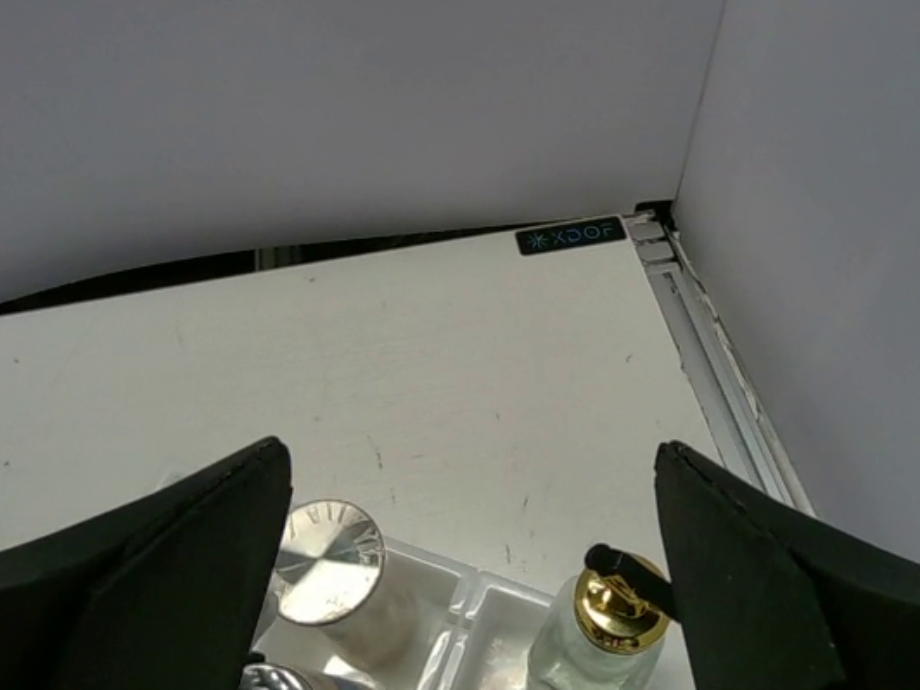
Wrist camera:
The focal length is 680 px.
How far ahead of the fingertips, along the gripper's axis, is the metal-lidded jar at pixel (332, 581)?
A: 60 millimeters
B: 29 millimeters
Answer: A
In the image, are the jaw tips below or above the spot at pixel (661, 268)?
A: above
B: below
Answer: B
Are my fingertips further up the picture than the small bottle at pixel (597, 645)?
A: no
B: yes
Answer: B
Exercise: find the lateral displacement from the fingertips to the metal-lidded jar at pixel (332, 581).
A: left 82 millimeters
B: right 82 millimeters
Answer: A
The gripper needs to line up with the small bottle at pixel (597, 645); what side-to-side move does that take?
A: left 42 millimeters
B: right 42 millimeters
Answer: B
